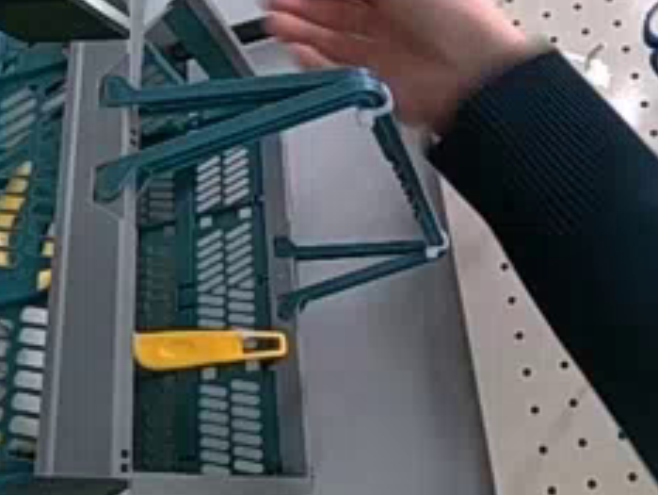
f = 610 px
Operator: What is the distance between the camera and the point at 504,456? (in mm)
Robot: Somewhere near 435 mm.
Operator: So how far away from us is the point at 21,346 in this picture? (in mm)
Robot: The camera is 268 mm from the point at 21,346.
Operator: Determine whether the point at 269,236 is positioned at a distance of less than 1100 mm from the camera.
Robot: Yes.
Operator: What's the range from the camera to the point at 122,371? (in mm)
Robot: The point at 122,371 sits about 245 mm away.
